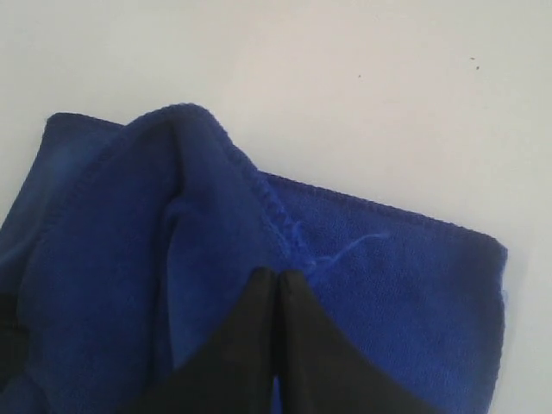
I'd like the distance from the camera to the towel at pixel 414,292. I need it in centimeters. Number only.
20.2
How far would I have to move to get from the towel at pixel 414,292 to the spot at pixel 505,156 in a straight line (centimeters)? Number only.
8.3
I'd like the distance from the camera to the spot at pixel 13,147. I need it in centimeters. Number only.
29.6
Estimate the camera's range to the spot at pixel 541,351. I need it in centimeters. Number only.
18.4
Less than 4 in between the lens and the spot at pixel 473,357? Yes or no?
no
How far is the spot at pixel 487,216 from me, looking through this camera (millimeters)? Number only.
207
